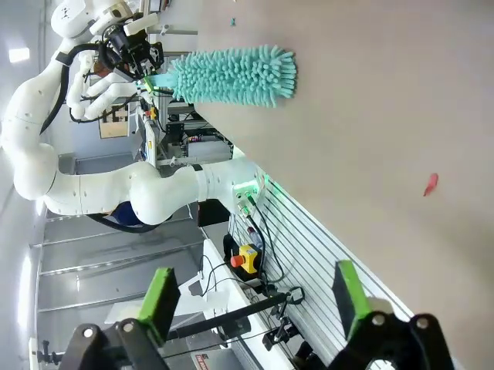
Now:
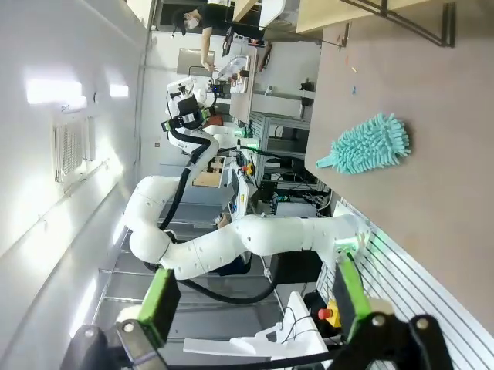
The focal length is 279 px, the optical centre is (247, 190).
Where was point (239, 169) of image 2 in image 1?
[144, 114]
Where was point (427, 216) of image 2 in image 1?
[316, 163]
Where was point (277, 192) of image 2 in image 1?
[186, 133]
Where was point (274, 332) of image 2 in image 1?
[197, 282]
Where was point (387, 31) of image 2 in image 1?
out of view
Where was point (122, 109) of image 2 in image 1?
[24, 73]
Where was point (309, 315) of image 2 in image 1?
[223, 263]
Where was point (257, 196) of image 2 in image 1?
[167, 139]
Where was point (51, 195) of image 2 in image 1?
out of view
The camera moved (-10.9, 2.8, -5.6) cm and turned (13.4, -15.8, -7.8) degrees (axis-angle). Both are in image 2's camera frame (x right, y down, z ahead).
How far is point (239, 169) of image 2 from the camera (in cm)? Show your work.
Same point in image 1: (144, 114)
Lens distortion: too large to triangulate
Depth: about 281.1 cm
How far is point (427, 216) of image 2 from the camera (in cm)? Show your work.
Same point in image 1: (316, 163)
Lens distortion: too large to triangulate
Depth: about 43.6 cm
